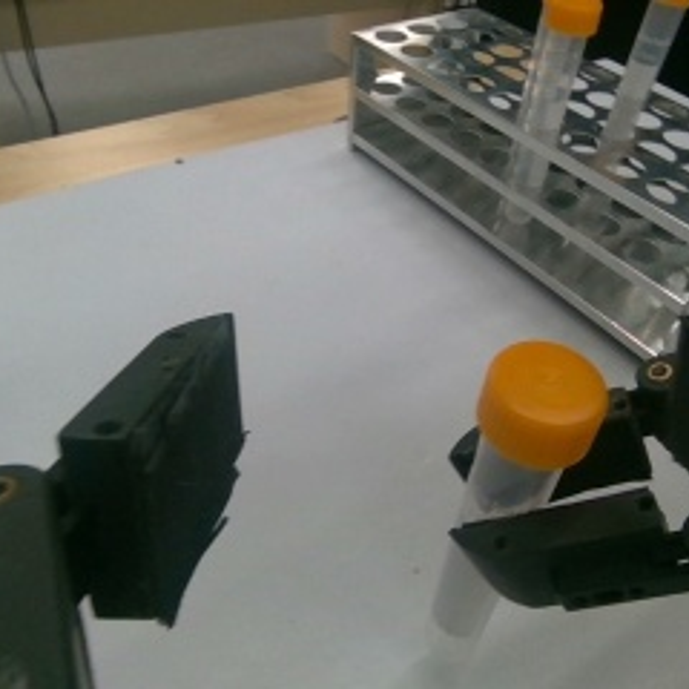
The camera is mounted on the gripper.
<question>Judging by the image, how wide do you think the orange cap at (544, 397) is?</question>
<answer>2.0 cm, roughly.</answer>
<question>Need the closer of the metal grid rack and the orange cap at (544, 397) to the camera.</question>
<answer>the orange cap</answer>
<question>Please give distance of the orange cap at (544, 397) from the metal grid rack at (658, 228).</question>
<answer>They're about 19.5 cm apart.</answer>
